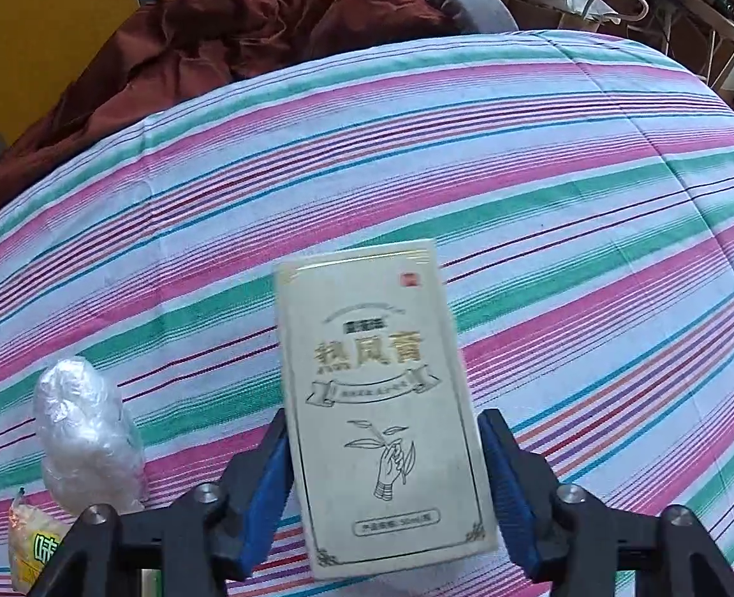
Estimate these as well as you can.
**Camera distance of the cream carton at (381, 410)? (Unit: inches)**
About 4.0 inches.

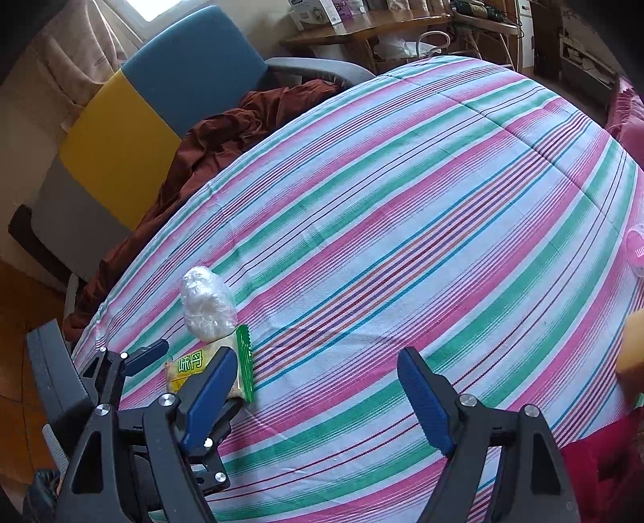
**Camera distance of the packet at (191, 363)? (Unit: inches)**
About 7.4 inches.

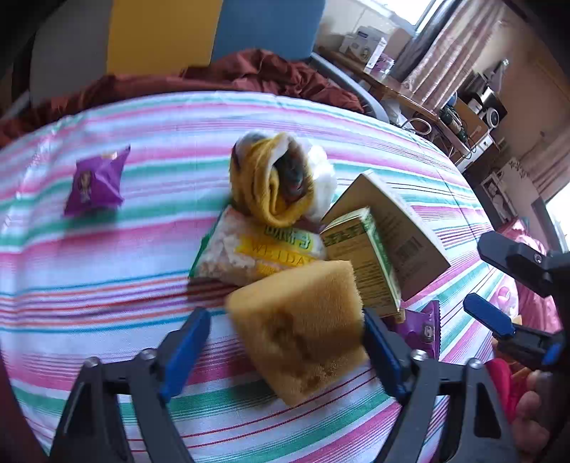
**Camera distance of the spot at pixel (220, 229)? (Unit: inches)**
About 5.2 inches.

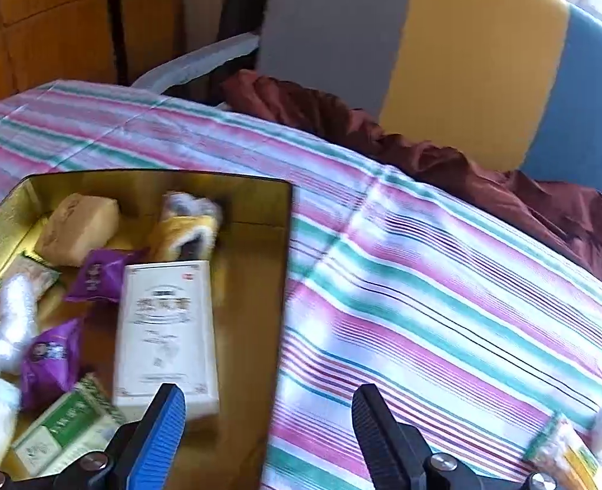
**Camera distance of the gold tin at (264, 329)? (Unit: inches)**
About 9.9 inches.

